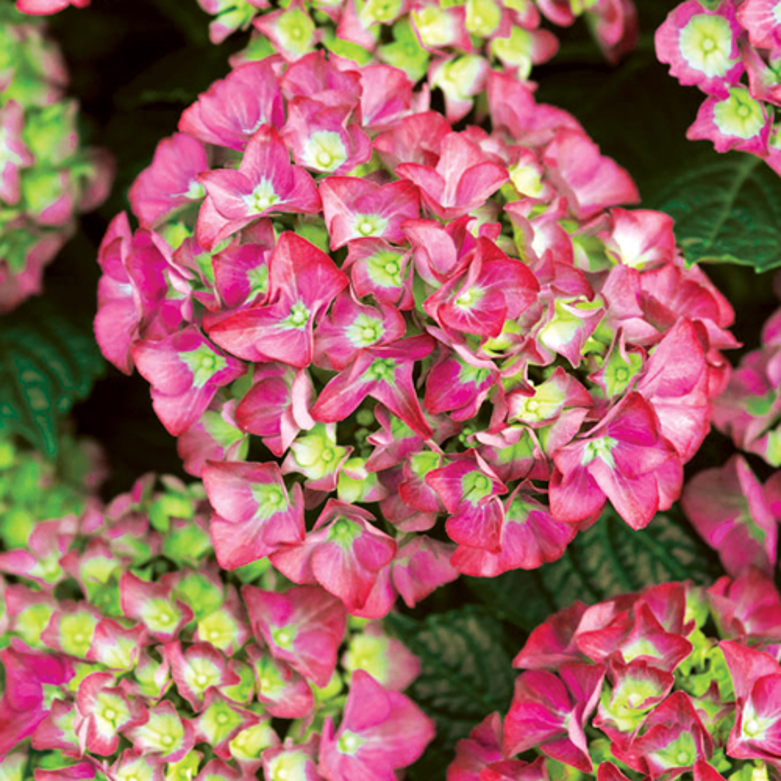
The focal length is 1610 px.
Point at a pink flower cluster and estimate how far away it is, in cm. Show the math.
Location: (405, 330)
Opposite edges: (114, 222), (705, 433)
Apparent size = √((705 − 114)² + (433 − 222)²) = 628 px
True size ≈ 14.5 cm
Depth = focal length × true size ÷ apparent size = 1610 × 14.5 ÷ 628 = 37.2 cm
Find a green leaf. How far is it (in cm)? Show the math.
Location: (599, 569)
Opposite edges: (483, 600), (705, 544)
Apparent size = √((705 − 483)² + (600 − 544)²) = 229 px
True size ≈ 6.4 cm
Depth = focal length × true size ÷ apparent size = 1610 × 6.4 ÷ 229 = 45.0 cm
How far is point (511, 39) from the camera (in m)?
0.432
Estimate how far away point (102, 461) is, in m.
0.511
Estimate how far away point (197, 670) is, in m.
0.391
